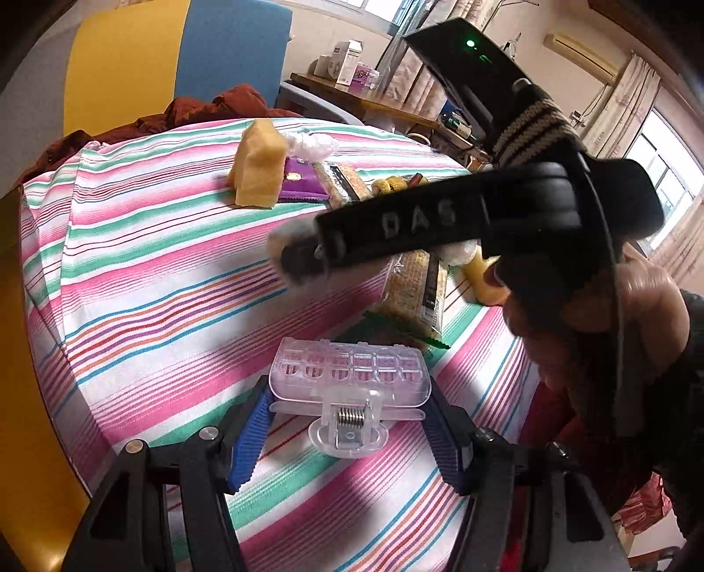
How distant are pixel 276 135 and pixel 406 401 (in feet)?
0.721

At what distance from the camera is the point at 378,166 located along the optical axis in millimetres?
374

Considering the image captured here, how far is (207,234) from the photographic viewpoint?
7.28 inches

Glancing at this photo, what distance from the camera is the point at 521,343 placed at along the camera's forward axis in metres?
0.230

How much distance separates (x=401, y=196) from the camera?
6.4 cm

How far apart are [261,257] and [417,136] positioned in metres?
0.993

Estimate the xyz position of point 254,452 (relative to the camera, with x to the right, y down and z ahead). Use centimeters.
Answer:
(-3.1, 5.0, 7.9)

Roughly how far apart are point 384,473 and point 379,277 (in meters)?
0.146

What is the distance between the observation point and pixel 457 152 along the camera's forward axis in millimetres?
1468

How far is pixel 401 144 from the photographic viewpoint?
506mm

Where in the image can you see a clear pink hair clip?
(350, 378)

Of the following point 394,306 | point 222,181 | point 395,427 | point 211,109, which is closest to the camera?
point 395,427

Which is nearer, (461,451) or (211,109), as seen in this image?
(461,451)

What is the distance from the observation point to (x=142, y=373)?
0.109 m

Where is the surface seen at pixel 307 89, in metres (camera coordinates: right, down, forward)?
(-0.168, -0.951, 0.890)

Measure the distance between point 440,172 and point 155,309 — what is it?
537mm

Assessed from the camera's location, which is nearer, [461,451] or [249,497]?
[461,451]

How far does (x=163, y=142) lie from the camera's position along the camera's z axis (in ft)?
0.796

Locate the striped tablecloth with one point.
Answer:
(154, 273)
